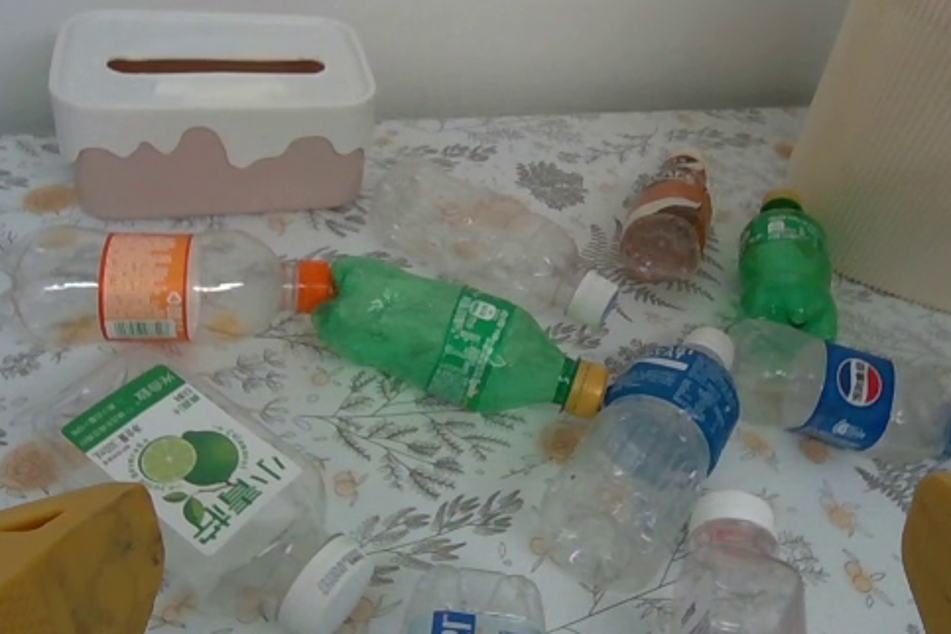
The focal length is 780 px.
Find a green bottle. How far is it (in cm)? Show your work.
Location: (447, 337)
Edge pixels: (327, 301), (603, 393)
Size in the image = sqrt((603 - 327)^2 + (393 - 301)^2) = 291 px
True size ≈ 15.6 cm
Depth = focal length * true size / size in the image = 780 * 15.6 / 291 = 41.8 cm
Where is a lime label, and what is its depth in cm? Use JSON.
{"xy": [158, 434], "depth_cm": 34.0}
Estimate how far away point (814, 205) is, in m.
0.60
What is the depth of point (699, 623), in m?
0.32
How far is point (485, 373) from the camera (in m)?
0.40
